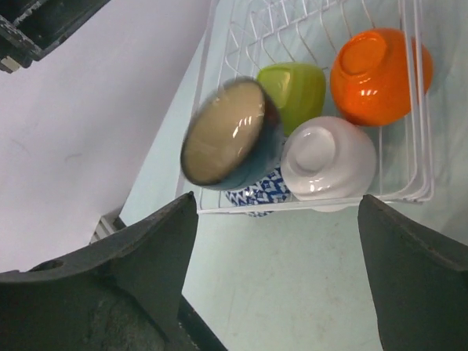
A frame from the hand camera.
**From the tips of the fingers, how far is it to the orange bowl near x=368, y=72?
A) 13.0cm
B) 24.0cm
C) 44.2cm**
B)

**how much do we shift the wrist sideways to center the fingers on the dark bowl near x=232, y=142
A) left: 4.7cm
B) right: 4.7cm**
A)

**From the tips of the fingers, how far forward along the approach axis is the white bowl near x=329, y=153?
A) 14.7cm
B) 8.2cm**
A)

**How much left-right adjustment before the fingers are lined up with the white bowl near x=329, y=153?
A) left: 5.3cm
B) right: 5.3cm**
B)

